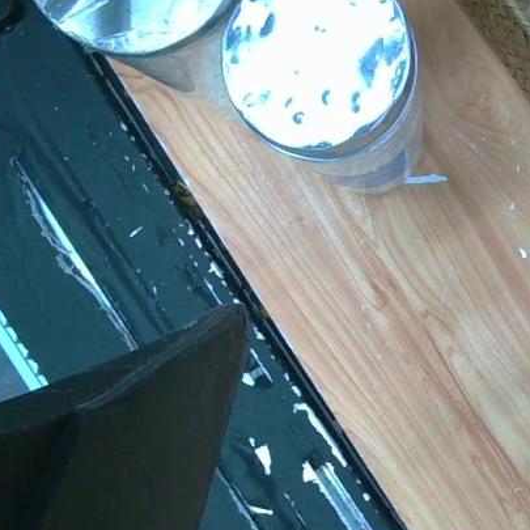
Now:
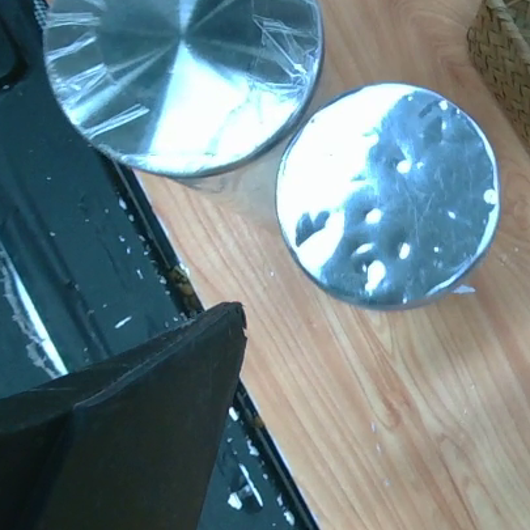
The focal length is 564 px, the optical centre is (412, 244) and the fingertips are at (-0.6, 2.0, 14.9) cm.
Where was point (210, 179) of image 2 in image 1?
[171, 61]
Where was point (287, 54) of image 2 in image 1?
out of view
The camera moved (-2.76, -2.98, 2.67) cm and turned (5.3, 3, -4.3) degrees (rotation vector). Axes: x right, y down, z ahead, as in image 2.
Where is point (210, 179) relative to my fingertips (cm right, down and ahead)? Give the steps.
Same point in image 1: (171, 61)
Lens distortion: small
Corrected for the turn = (171, 61) rotated by (-5.3, -3, 4.3) degrees = (155, 95)
Disparity in y = 95 − 179 = -84 px
Pixels from centre = 95 − 244 = -149 px
Depth = (focal length × move down − pixels from centre × move ahead) / disparity = (564 × (-2.98) − (-149) × 2.67) / (-84) = (-1680.72 − (-397.83)) / (-84) = -1282.89 / (-84) = 15.3 cm
Right of the camera = (x − centre x) × depth / focal length = (210 − 412) × 15.3 / 564 = -5.5 cm
Down from the camera = (y − centre y) × depth / focal length = (179 − 244) × 15.3 / 564 = -1.8 cm
Offset = (right, down, depth) − fingertips = (-5.5, -1.8, 15.3) − (-0.6, 2.0, 14.9) = (-4.9, -3.8, 0.4) cm
Between the fingers? no
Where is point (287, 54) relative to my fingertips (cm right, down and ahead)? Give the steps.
Same point in image 1: out of view, so can't triangulate
Estimated depth ≈ 13.8 cm
Right of the camera = (x − centre x) × depth / focal length = (287 − 412) × 13.8 / 564 = -3.1 cm
Down from the camera = (y − centre y) × depth / focal length = (54 − 244) × 13.8 / 564 = -4.6 cm
Offset = (right, down, depth) − fingertips = (-3.1, -4.6, 13.8) − (-0.6, 2.0, 14.9) = (-2.5, -6.6, -1.1) cm
Between the fingers? no
